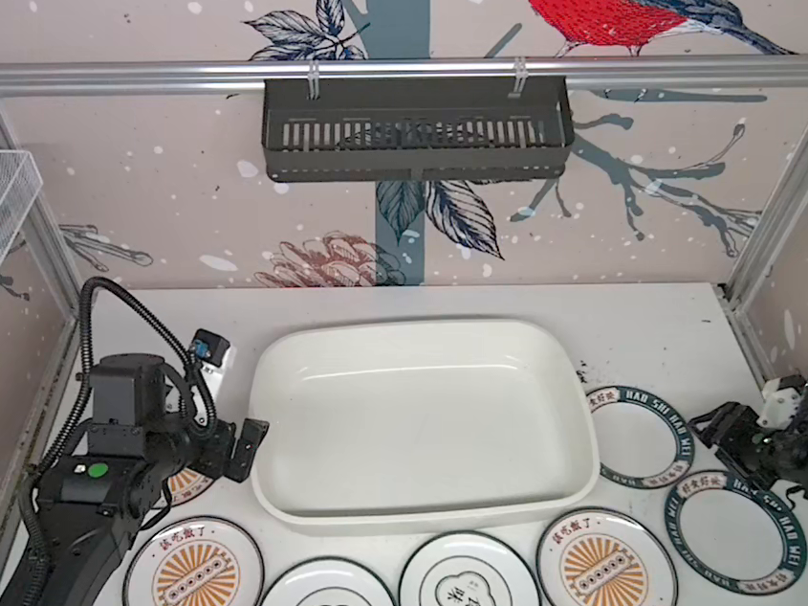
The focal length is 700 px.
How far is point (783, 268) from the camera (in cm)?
117.9
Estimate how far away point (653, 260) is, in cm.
121.5
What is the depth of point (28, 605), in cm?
46.9
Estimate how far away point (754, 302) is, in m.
1.246
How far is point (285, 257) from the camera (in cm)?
122.6
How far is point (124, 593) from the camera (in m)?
0.883
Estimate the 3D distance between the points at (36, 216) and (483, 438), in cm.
79.1
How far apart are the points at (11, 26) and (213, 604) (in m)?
0.800
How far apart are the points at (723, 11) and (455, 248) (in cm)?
51.0
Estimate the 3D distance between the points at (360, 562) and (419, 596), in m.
0.087
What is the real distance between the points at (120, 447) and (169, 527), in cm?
36.4
